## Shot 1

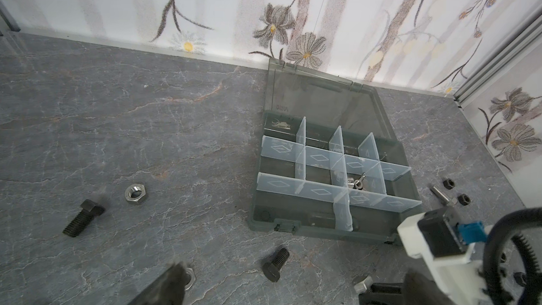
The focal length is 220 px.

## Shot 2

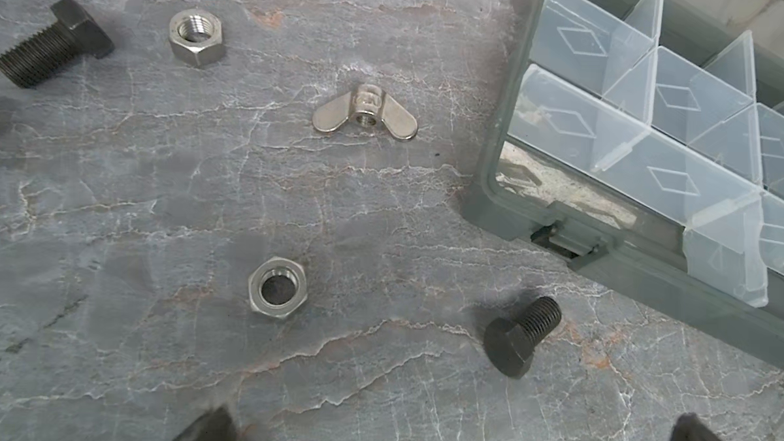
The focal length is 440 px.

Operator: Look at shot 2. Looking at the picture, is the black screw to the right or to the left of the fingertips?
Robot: right
